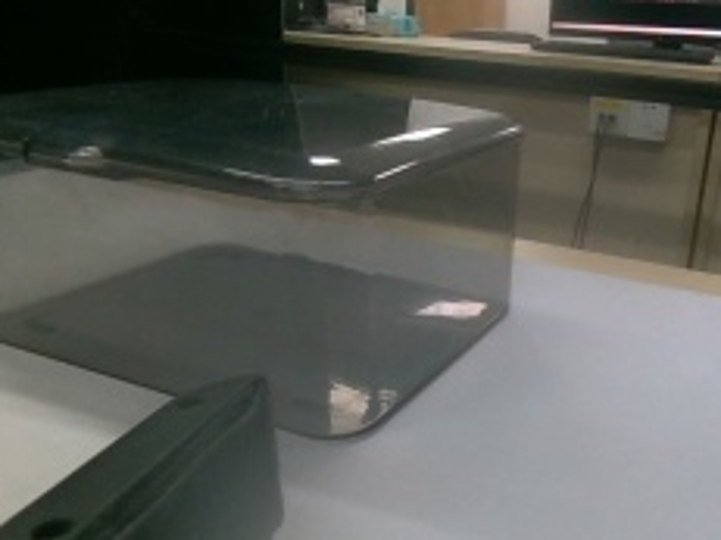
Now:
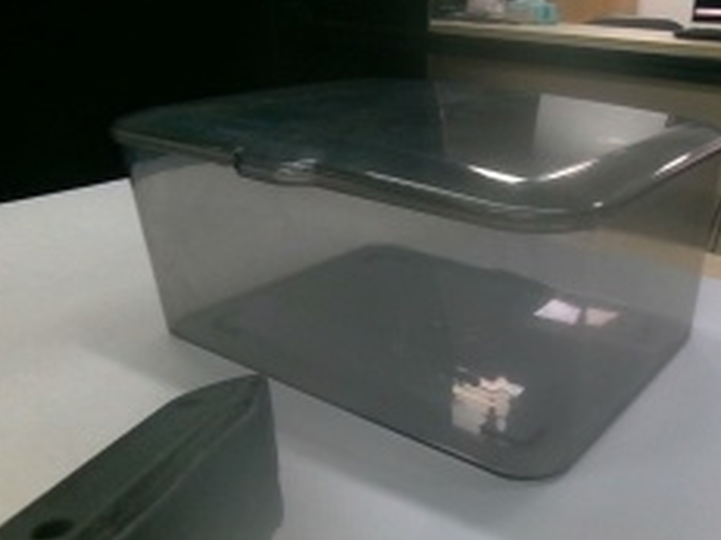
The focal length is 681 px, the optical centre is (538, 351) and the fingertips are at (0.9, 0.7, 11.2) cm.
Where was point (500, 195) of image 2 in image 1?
[286, 171]
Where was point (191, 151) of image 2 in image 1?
out of view
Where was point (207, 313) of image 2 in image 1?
[18, 314]
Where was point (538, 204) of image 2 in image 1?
[321, 178]
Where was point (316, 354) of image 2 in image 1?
[134, 341]
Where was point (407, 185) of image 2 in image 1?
[195, 166]
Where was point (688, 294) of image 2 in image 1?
[502, 274]
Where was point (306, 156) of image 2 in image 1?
[97, 143]
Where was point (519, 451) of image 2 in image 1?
[327, 412]
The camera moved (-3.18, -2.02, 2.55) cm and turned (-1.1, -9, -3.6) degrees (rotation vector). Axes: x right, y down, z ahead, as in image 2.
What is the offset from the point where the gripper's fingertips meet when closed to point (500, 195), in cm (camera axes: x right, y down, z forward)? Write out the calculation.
Same point in image 1: (286, 171)
Lens distortion: small
Corrected for the turn = (286, 171) rotated by (1.1, 9, 3.6) degrees = (412, 153)
Disparity in x = 412 - 500 = -88 px
Pixels from centre = 412 - 538 = -126 px
Depth = (focal length * move right - pixels from centre * move ahead) / disparity = (681 * (-3.18) - (-126) * 2.55) / (-88) = (-2165.58 - (-321.3)) / (-88) = -1844.28 / (-88) = 21.0 cm
Right of the camera = (x - centre x) * depth / focal length = (500 - 538) * 21.0 / 681 = -1.2 cm
Down from the camera = (y - centre y) * depth / focal length = (195 - 351) * 21.0 / 681 = -4.8 cm
From the fingertips = (right, down, depth) - fingertips = (-1.2, -4.8, 21.0) - (0.9, 0.7, 11.2) = (-2.1, -5.5, 9.8) cm
Is that point where the fingertips would close? no
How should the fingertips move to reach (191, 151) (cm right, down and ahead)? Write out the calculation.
Same point in image 1: out of view, so can't triangulate
Depth by eye: about 26.3 cm
Right of the camera = (x - centre x) * depth / focal length = (191 - 538) * 26.3 / 681 = -13.4 cm
Down from the camera = (y - centre y) * depth / focal length = (151 - 351) * 26.3 / 681 = -7.7 cm
From the fingertips = (right, down, depth) - fingertips = (-13.4, -7.7, 26.3) - (0.9, 0.7, 11.2) = (-14.3, -8.4, 15.1) cm
Is that point where the fingertips would close? no
